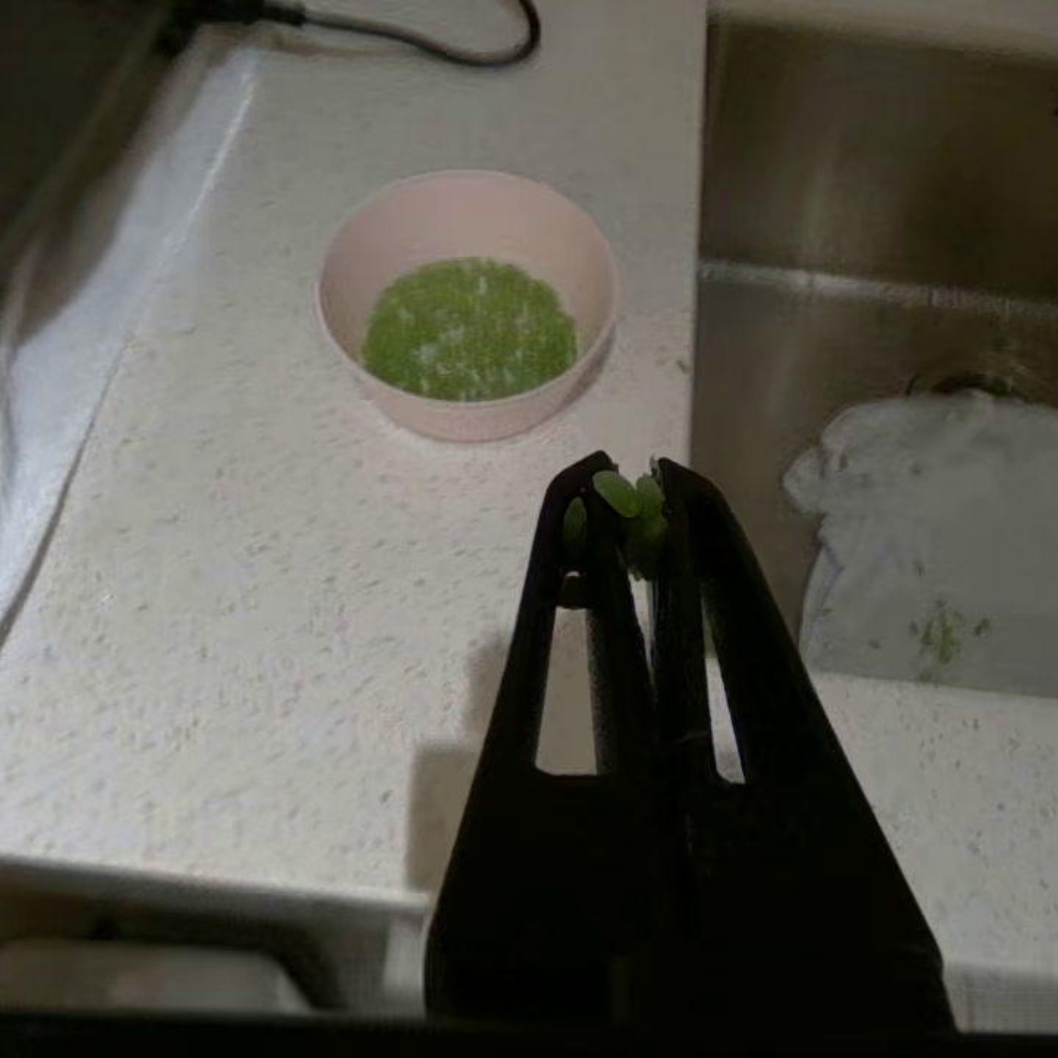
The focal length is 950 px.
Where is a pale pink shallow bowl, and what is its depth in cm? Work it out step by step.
Position in the image: (465, 210)
Opposite edges: (318, 305), (614, 305)
Size in the image = 614 − 318 = 296 px
True size ≈ 12.2 cm
Depth = focal length × true size / size in the image = 950 × 12.2 / 296 = 39.2 cm
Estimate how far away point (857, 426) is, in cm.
66.6
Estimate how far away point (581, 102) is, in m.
0.491
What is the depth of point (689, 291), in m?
0.443
